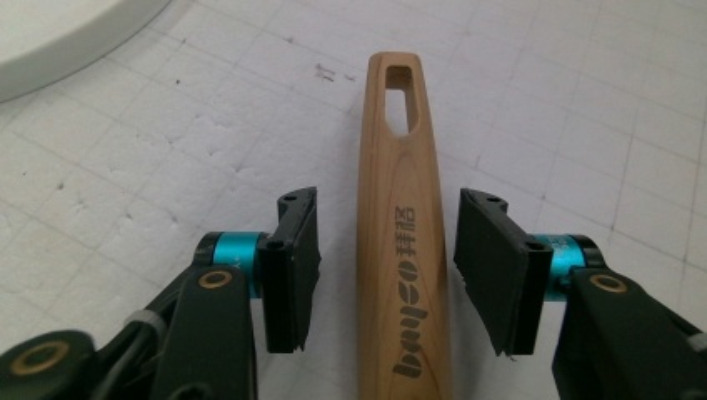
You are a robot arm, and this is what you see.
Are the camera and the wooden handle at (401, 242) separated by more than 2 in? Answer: Yep
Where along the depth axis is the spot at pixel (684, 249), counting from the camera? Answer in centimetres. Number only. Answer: 11.5
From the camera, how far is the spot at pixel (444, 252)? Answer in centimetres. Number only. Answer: 9.0
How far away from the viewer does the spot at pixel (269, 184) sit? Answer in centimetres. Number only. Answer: 11.7
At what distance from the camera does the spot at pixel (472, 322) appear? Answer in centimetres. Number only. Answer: 10.4
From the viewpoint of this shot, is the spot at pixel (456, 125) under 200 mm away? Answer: Yep
